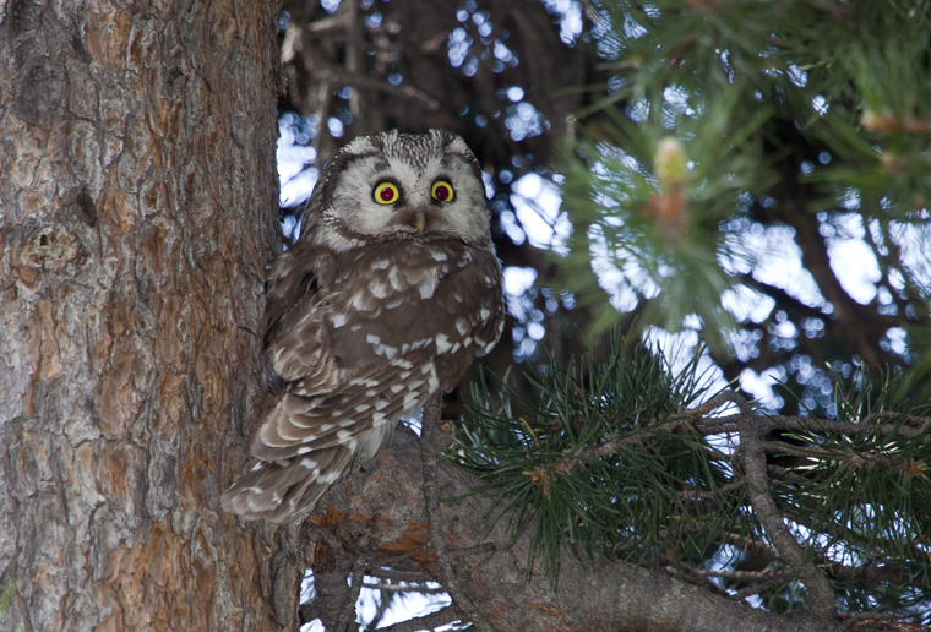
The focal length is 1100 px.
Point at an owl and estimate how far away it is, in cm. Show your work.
Pixel: (369, 310)
Endpoints: (273, 519), (450, 134)
Span in pixels = sqrt((450 - 273)**2 + (519 - 134)**2) = 424 px
Physical span ~ 22.5 cm
Depth = focal length * physical span / span in pixels = 1100 * 22.5 / 424 = 58.4 cm
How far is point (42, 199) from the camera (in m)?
0.48
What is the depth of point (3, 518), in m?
0.46
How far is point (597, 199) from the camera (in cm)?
38.1
